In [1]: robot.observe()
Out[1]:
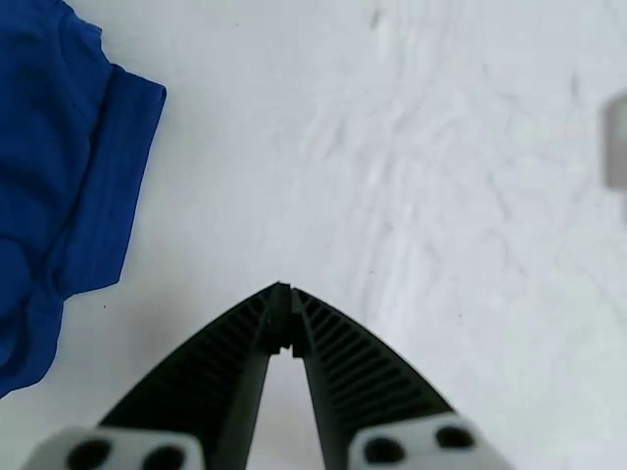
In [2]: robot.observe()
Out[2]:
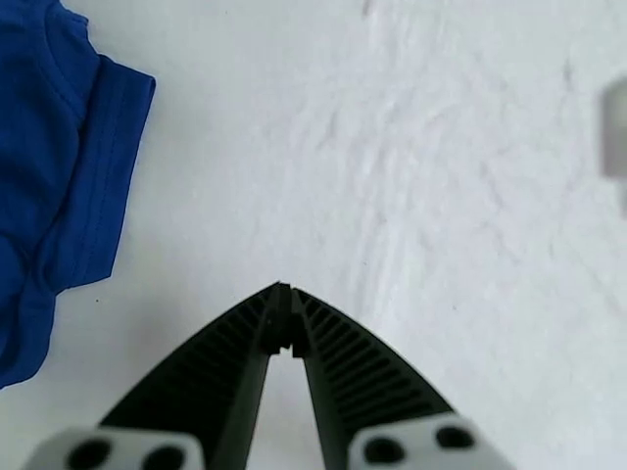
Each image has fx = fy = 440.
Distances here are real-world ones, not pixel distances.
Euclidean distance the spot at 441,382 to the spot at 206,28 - 20.0 centimetres
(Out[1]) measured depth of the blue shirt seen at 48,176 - 20.9 centimetres
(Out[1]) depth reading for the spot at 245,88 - 20.7 centimetres
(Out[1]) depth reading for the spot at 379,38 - 19.6 centimetres
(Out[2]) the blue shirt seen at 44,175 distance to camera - 20.7 centimetres
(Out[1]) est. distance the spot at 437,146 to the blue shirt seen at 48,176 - 18.1 centimetres
